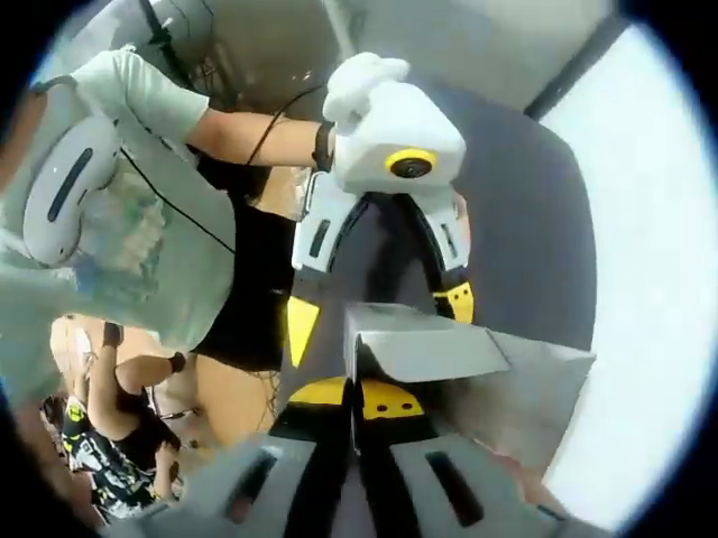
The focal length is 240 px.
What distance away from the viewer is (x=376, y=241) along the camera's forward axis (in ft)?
1.079

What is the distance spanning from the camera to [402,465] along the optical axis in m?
0.045

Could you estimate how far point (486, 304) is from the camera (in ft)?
1.079

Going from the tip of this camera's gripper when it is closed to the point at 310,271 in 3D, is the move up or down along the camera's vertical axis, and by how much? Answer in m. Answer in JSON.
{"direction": "up", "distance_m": 0.053}

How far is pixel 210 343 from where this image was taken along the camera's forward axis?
40.7cm

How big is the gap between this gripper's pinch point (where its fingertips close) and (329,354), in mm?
190

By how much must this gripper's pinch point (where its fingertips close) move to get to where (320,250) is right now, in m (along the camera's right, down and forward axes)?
(-0.034, -0.066, 0.016)

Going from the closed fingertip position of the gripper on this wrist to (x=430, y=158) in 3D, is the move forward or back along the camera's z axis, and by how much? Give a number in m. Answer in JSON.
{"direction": "back", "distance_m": 0.027}

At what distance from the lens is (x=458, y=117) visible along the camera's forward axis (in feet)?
1.259

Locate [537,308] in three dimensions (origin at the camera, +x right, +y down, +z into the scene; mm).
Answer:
(329, 74, 337)

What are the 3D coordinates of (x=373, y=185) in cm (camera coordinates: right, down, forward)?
(0.9, -4.8, 13.3)

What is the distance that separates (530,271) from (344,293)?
0.329 m

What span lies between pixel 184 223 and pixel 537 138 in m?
0.799

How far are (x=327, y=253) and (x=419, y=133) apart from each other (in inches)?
3.42

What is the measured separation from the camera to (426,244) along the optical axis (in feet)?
0.536

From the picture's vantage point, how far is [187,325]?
353mm

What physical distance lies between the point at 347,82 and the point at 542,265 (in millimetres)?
448

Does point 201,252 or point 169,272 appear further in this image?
point 201,252

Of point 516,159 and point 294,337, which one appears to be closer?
point 294,337

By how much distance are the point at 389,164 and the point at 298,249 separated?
74 millimetres

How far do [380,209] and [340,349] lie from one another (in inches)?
8.06

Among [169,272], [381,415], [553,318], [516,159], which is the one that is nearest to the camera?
[381,415]

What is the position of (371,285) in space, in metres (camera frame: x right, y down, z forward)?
(0.020, 0.023, 0.320)

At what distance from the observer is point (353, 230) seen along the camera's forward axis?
329 millimetres

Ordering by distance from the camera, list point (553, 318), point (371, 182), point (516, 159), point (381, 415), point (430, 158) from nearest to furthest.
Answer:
point (381, 415) → point (430, 158) → point (371, 182) → point (553, 318) → point (516, 159)

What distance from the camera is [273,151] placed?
0.893ft

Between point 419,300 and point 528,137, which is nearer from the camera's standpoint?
point 419,300
